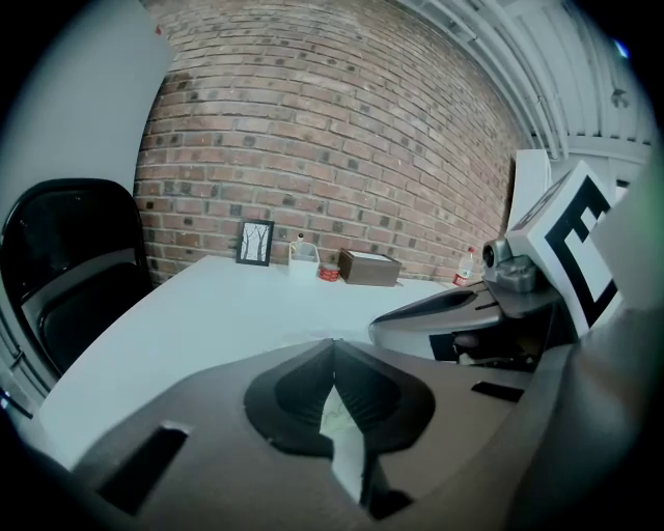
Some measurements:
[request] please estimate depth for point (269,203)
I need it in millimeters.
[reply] approx. 479 mm
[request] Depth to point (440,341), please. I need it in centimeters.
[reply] approx. 7.5 cm
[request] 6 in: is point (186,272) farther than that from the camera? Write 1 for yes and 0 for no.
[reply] 1
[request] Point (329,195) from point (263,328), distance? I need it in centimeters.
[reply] approx. 45.7 cm
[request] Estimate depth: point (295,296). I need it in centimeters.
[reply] approx. 36.9 cm
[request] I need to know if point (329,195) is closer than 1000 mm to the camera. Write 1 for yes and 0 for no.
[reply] 1
